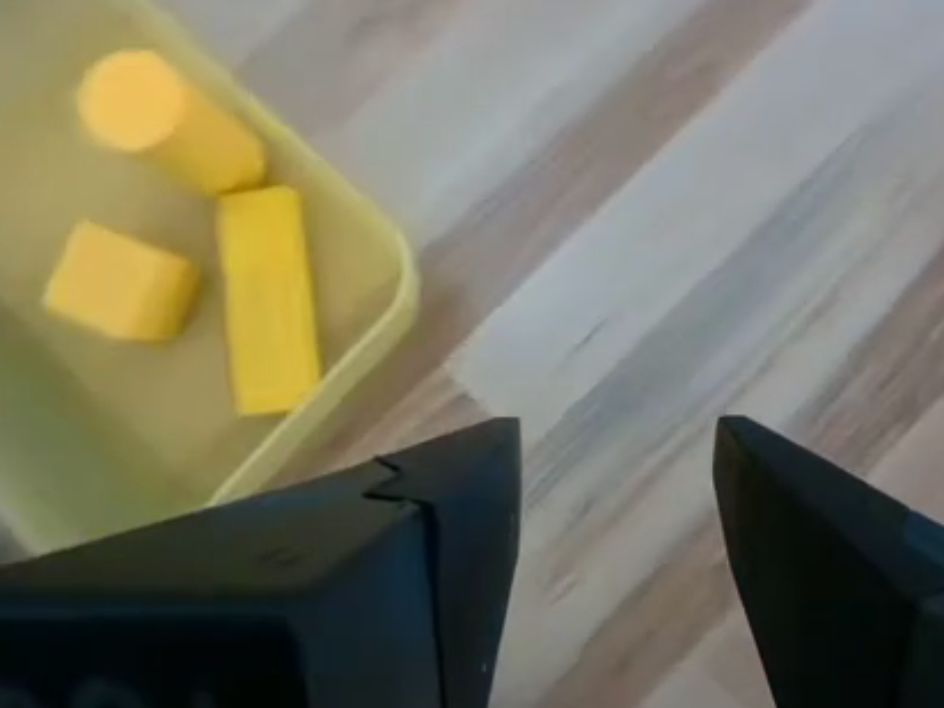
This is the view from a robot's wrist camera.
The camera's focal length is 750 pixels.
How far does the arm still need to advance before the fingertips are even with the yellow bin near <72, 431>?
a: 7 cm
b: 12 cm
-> b: 12 cm
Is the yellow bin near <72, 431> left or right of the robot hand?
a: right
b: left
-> b: left
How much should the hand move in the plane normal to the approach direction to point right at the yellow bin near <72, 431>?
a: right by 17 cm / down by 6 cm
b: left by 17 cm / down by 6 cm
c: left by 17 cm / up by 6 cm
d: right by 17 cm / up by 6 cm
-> b: left by 17 cm / down by 6 cm
